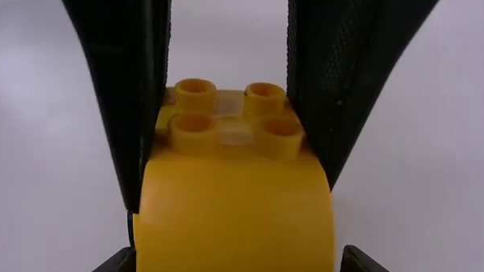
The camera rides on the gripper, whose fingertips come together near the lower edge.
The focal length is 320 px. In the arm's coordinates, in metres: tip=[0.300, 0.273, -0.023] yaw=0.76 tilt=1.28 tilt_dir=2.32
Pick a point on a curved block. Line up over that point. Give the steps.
Curved block: pixel (234, 235)
Spot straight below the gripper: (241, 265)
Error right in the image ≈ -0.002 m
Error up in the image ≈ -0.017 m (measured parallel to the ground, though from here the point appears above the landing spot)
Image right, in the arm's axes = (cos(yaw), sin(yaw)) = (cos(0.76), sin(0.76)) = (0.725, 0.689)
Image up, in the arm's axes = (-sin(yaw), cos(yaw)) = (-0.689, 0.725)
Move = error right × image right + error up × image up = -0.002 × (0.725, 0.689) + (-0.017) × (-0.689, 0.725) = (0.010, -0.014) m
Target = tip + move = (0.300, 0.273) + (0.010, -0.014) = (0.310, 0.259) m
Distance to move = √(0.010² + (-0.014)²) = 0.017 m
Already lined up (within 0.02 m)? 0.017 < 0.02, so yes
